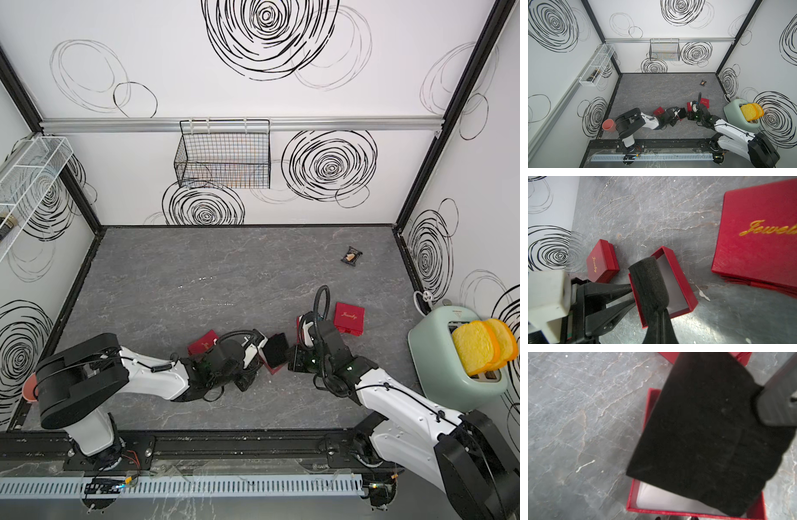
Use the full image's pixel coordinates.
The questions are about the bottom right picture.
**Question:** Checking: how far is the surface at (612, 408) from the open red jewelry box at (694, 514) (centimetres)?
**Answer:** approximately 11.4 cm

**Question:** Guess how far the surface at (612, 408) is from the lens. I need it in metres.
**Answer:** approximately 0.144 m

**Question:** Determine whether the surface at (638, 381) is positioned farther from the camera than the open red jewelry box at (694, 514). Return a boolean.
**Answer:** true

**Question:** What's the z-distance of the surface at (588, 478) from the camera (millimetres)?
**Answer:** approximately 117 mm

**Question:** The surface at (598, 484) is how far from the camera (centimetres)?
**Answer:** approximately 11.5 cm

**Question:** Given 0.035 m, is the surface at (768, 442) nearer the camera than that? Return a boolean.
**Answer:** false

